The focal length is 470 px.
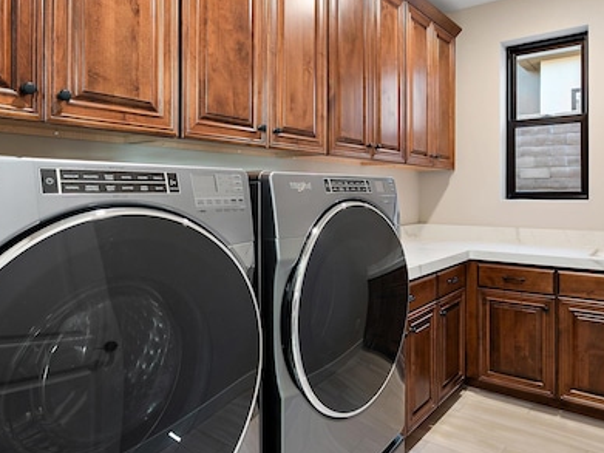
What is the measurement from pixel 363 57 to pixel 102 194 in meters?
1.91

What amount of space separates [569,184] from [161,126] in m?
2.85

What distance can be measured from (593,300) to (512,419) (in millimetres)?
780

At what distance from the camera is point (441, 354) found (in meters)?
2.54

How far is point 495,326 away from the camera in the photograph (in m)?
2.78

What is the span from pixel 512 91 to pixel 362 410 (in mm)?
2816

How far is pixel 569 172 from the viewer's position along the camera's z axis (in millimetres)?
3172

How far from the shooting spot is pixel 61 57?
1.26 m

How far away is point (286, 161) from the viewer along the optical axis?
2.56 m

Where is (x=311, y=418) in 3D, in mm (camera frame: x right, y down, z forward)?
(28, 498, 1256)

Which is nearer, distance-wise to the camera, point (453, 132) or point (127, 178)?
point (127, 178)

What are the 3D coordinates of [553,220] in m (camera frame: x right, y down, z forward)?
(1.73, -0.05, 3.13)

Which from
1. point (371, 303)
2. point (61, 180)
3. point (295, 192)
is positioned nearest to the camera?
point (61, 180)

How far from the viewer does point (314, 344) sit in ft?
4.09

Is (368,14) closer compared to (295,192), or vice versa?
(295,192)

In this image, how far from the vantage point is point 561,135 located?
317 centimetres

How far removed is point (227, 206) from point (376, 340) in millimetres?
730

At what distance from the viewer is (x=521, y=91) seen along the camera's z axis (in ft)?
11.0

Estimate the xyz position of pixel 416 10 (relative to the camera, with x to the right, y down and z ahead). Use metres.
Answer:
(0.73, -1.38, 2.87)

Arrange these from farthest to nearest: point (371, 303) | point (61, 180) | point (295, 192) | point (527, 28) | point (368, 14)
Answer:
point (527, 28) > point (368, 14) > point (371, 303) > point (295, 192) > point (61, 180)

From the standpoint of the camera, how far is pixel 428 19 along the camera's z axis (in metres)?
3.01

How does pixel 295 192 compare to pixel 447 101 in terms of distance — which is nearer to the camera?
pixel 295 192

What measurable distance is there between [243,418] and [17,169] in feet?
2.24
